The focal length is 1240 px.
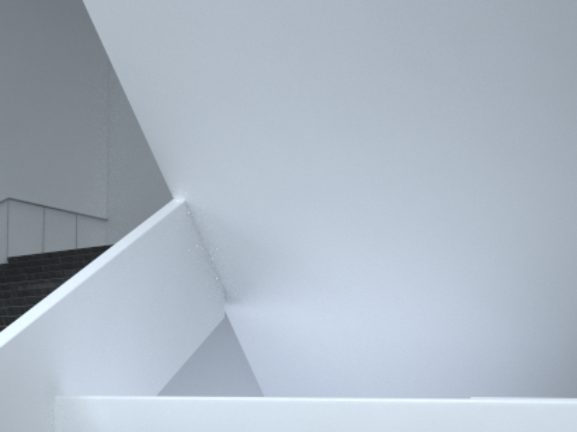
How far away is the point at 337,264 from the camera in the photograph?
51.5ft

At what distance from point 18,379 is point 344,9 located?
4785 millimetres

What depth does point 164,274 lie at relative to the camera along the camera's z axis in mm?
15965

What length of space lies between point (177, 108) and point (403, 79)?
382cm

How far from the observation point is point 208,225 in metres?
17.0

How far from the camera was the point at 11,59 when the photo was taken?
909 inches

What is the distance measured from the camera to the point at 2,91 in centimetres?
2273

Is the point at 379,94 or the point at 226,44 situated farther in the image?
the point at 226,44

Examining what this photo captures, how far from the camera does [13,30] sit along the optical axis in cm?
2318

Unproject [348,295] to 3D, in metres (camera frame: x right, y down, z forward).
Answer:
(0.77, 1.02, 16.14)

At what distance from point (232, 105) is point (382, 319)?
3.64m

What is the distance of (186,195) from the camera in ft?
54.8

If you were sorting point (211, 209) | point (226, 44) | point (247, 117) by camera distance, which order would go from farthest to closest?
point (211, 209) → point (247, 117) → point (226, 44)

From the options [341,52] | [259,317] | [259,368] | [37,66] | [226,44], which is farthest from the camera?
[37,66]

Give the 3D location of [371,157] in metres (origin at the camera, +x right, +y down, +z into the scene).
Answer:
(0.88, -0.62, 13.48)

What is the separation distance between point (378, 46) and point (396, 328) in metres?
5.11

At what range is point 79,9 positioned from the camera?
25305 millimetres

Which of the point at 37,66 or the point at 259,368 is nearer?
the point at 259,368

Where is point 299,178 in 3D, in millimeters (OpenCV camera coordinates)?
(124, -435, 14665)

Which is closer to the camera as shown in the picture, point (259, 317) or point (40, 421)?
point (40, 421)

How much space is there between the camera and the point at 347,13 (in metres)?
11.9

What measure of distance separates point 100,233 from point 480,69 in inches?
599

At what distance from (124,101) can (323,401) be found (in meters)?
16.2
